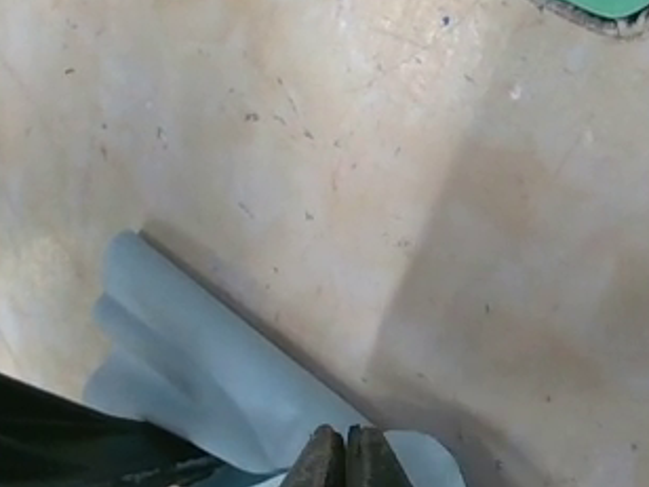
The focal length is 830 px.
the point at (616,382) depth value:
13.0 centimetres.
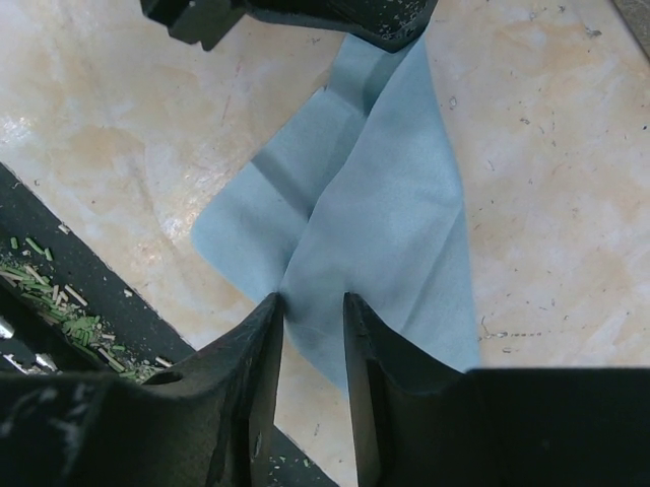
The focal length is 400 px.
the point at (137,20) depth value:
12.7 centimetres.
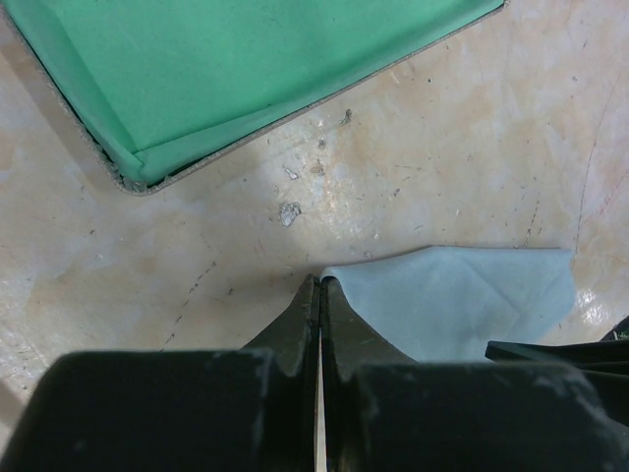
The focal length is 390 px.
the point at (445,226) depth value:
17.4 centimetres.
